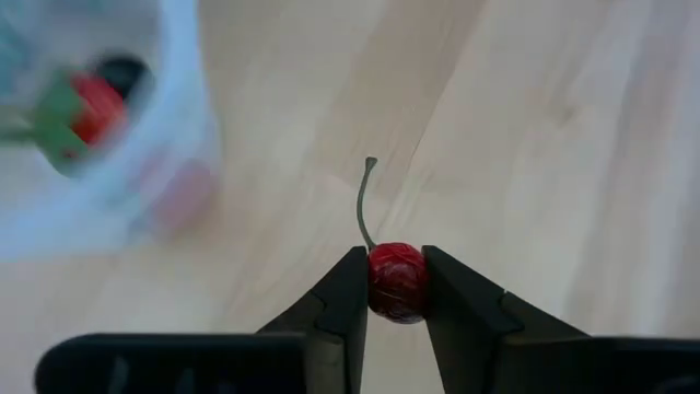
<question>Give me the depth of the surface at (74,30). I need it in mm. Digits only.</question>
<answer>158</answer>
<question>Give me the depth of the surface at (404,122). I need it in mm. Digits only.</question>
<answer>175</answer>
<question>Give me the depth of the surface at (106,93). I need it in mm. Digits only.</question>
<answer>148</answer>
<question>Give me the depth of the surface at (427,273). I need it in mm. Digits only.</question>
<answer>90</answer>
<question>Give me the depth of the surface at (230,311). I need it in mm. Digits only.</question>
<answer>148</answer>
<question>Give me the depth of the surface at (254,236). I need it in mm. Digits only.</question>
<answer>155</answer>
